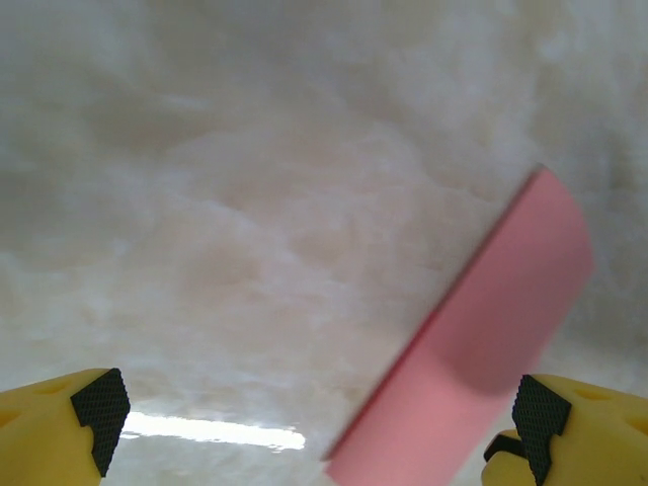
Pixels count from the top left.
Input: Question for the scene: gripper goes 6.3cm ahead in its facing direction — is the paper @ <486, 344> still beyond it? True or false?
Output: true
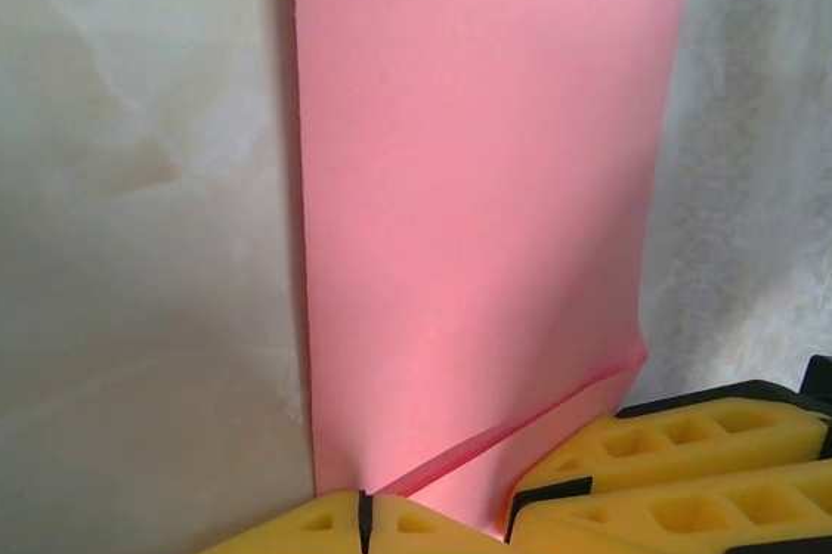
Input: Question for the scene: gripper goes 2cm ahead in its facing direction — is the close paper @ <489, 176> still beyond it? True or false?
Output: true
